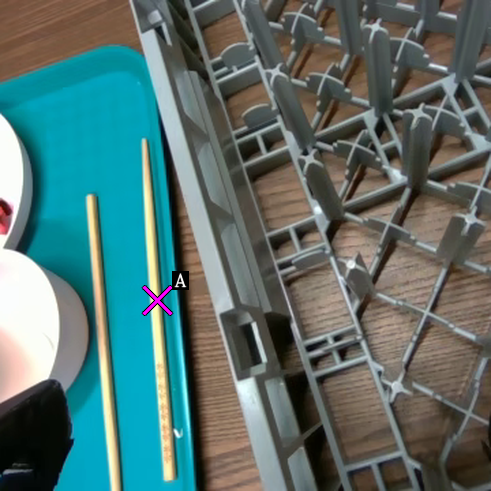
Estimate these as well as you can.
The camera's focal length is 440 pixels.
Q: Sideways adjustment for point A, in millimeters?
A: 83 mm to the left
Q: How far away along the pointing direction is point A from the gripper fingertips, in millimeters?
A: 186 mm
